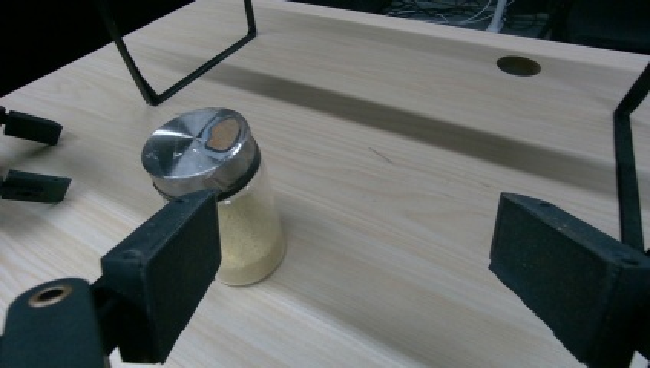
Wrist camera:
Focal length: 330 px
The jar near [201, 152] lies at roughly 15.7 cm from the camera.
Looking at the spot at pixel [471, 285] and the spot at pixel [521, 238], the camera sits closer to the spot at pixel [521, 238].
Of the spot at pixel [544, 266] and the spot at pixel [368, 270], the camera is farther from the spot at pixel [368, 270].
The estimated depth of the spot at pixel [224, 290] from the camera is 22.5 cm.
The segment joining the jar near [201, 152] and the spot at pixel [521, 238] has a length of 13.4 cm.
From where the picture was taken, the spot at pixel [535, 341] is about 19.4 cm away.
